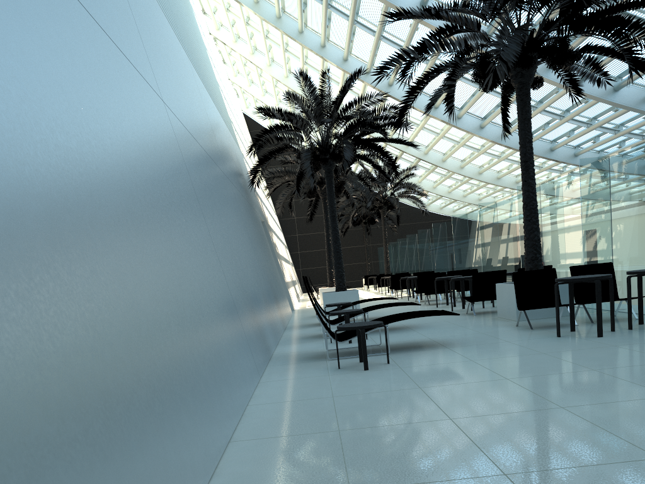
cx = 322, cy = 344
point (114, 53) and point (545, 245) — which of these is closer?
point (114, 53)

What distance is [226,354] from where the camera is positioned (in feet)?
16.2

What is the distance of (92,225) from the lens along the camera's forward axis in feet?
8.84

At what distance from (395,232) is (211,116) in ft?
84.3

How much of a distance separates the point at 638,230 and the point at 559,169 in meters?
18.2

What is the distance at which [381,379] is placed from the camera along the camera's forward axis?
5741mm

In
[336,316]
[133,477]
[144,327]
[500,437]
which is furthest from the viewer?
[336,316]

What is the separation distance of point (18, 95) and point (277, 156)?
14.1m

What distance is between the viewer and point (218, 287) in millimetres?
5658

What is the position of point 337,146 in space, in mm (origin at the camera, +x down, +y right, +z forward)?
(-5448, 408, 15138)

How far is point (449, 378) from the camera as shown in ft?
17.8

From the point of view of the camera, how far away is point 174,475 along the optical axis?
8.81 feet

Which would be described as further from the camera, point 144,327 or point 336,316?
point 336,316

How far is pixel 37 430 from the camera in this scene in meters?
1.68

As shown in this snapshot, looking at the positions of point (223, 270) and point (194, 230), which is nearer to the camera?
point (194, 230)

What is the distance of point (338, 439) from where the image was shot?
3.79m

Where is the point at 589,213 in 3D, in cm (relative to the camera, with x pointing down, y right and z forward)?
(-223, 458, 940)

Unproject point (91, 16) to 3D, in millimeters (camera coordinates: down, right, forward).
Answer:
(-2447, -1722, 4097)

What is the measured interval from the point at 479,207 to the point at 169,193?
38.8 feet

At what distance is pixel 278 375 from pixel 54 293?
14.9 ft

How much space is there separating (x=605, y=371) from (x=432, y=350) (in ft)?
8.42

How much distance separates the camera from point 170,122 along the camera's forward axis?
19.9ft

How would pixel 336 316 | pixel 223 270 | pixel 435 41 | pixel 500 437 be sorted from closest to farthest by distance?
pixel 500 437 → pixel 223 270 → pixel 435 41 → pixel 336 316
